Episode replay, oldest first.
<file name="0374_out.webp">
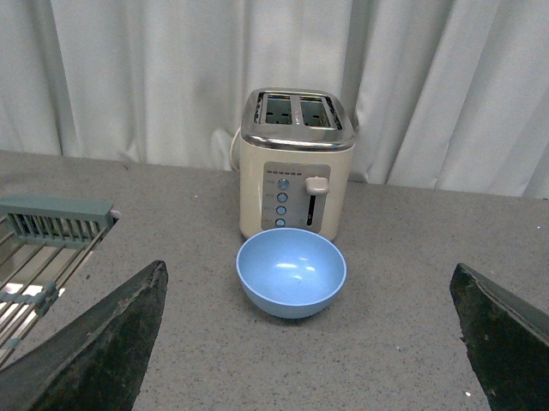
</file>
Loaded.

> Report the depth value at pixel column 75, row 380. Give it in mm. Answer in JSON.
{"estimate_mm": 61}
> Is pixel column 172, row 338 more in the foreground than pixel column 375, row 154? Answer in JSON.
{"estimate": true}
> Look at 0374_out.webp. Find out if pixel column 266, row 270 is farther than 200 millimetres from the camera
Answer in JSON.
{"estimate": true}
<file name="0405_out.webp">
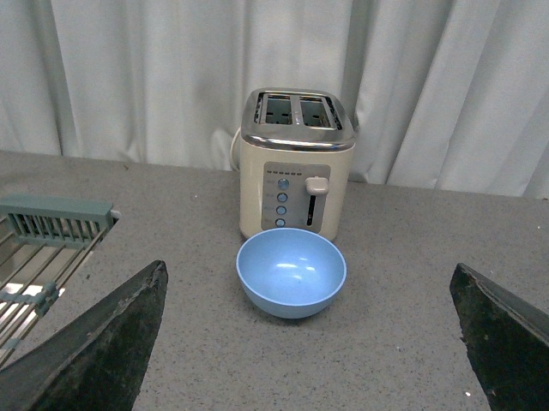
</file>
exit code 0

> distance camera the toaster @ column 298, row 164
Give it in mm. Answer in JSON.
{"estimate_mm": 425}
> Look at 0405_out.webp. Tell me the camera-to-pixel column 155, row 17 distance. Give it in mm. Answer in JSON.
{"estimate_mm": 589}
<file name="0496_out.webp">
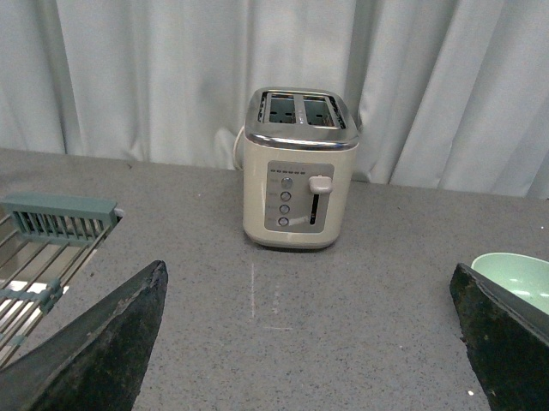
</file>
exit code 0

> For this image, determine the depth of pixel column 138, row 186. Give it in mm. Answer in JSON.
{"estimate_mm": 664}
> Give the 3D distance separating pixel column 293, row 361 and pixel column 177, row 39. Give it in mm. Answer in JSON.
{"estimate_mm": 564}
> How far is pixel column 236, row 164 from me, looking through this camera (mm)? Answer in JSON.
{"estimate_mm": 729}
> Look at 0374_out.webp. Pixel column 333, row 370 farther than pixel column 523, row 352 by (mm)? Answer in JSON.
{"estimate_mm": 287}
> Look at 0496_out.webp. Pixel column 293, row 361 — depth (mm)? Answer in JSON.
{"estimate_mm": 364}
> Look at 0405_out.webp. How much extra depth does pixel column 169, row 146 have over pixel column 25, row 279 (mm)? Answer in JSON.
{"estimate_mm": 216}
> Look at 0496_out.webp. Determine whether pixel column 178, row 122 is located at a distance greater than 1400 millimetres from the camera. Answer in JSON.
{"estimate": false}
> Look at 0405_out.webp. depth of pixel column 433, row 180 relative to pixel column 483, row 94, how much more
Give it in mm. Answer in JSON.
{"estimate_mm": 101}
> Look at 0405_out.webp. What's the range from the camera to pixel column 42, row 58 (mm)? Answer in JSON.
{"estimate_mm": 657}
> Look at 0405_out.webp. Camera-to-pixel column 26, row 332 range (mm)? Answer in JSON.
{"estimate_mm": 419}
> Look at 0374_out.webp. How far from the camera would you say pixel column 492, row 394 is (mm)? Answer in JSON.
{"estimate_mm": 83}
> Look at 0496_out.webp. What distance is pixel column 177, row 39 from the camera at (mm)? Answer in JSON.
{"estimate_mm": 611}
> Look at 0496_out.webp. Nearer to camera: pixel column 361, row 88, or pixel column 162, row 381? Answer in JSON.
{"estimate": "pixel column 162, row 381"}
